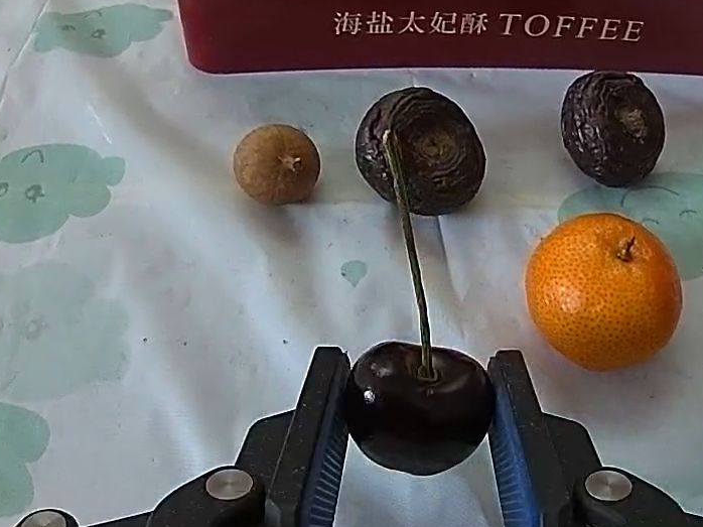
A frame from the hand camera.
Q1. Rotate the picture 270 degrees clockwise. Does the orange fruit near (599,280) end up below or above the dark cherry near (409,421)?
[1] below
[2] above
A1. [2] above

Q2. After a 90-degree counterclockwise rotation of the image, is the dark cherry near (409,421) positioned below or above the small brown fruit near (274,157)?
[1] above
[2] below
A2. [1] above

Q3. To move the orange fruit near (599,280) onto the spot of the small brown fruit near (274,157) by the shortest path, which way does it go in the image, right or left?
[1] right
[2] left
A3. [2] left

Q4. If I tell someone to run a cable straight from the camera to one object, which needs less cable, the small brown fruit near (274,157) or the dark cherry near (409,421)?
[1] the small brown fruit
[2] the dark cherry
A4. [2] the dark cherry

